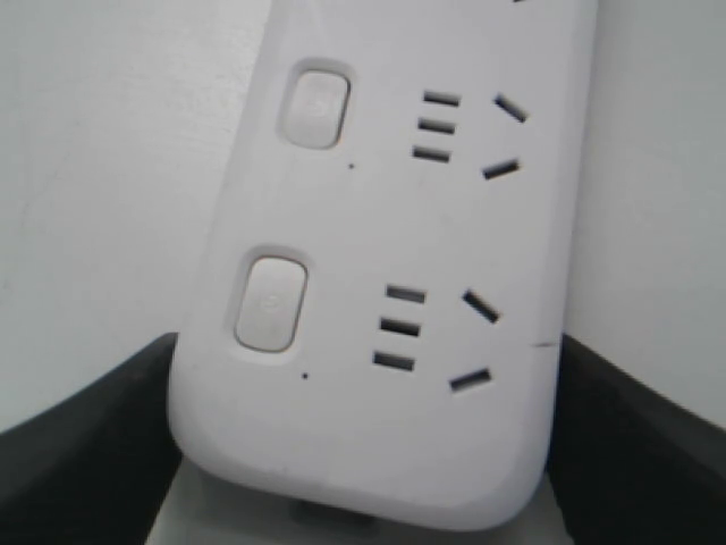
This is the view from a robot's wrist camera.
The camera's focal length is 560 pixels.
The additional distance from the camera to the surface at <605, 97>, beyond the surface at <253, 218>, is 4 centimetres.
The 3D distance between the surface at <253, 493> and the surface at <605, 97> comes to 13 centimetres.
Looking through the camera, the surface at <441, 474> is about 9 centimetres away.
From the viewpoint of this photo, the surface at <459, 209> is 11 centimetres away.
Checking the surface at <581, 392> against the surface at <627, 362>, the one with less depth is the surface at <581, 392>.
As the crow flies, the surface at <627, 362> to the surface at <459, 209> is 6 centimetres.
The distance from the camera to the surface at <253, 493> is 12 centimetres.
